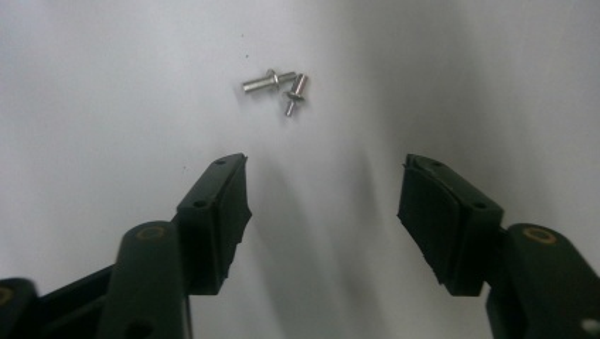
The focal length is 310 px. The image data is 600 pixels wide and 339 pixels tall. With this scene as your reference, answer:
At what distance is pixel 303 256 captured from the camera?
12.3 centimetres

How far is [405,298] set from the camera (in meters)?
0.13

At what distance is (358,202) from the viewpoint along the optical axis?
0.12 m

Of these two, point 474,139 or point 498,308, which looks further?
point 474,139

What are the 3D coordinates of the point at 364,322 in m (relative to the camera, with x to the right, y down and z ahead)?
(0.027, 0.063, 0.127)

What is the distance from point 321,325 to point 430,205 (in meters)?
0.07

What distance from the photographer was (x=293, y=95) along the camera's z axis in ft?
0.38

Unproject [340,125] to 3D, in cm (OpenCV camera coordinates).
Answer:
(1.6, -1.8, 11.9)

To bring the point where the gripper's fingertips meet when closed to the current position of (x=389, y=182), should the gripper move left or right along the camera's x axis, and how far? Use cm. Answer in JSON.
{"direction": "right", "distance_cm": 2.7}

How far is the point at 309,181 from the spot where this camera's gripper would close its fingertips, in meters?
0.01

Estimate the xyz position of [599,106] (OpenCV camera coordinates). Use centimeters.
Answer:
(12.0, -2.6, 12.2)

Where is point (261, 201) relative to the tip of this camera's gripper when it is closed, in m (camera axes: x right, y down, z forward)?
(-0.024, 0.004, 0.008)

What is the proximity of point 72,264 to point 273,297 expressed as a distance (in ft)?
0.26

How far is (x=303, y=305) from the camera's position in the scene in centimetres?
12.5

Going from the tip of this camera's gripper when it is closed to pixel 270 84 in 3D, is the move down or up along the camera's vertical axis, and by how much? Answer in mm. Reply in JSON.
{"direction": "up", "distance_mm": 41}

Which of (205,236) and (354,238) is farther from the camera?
(354,238)

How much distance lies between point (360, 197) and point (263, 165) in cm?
4.0

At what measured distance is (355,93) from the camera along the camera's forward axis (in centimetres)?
11.8

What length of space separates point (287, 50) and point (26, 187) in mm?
113

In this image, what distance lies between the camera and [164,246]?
0.06 meters

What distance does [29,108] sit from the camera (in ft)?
0.38

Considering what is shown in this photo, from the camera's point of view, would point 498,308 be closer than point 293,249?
Yes

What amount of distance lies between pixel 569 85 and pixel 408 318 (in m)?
0.11

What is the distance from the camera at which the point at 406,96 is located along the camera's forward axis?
11.9 centimetres
